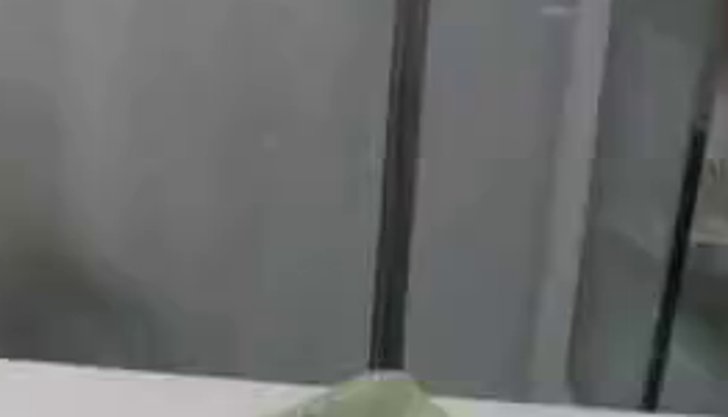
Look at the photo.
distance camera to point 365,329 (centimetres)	184.0
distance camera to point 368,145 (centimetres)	175.6
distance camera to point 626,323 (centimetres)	116.5
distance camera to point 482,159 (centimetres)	174.3
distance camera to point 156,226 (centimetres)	180.3
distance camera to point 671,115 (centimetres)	106.3
